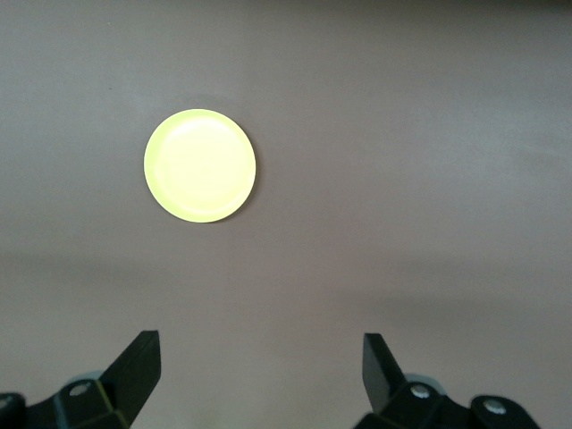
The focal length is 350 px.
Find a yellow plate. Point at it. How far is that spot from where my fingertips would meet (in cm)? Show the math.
Where the fingertips would meet: at (265, 341), depth ≈ 16.4 cm
Yellow plate: at (199, 163), depth ≈ 58.2 cm
Ahead = object depth - fingertip depth = 58.2 - 16.4 = 41.8 cm
Right of the fingertips ≈ -13.8 cm
Down from the fingertips ≈ -14.9 cm
Straight-line distance = √(ahead² + right² + down²) = √(41.8² + (-13.8)² + (-14.9)²) = 46.5 cm
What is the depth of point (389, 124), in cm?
56.3
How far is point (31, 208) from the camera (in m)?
0.60
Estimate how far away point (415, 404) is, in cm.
9.9
